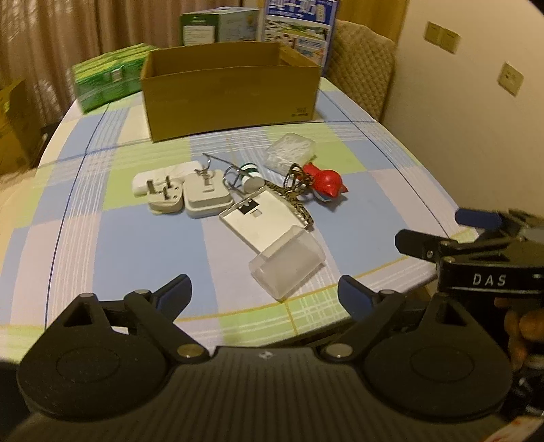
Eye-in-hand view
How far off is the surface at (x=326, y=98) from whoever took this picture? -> about 24.5 inches
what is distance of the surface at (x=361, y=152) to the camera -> about 18.3 inches
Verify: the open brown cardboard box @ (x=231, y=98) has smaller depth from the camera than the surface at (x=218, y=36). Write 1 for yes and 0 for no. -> 1
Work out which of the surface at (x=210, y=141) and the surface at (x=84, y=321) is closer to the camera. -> the surface at (x=84, y=321)
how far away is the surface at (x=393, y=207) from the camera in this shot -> about 14.7 inches
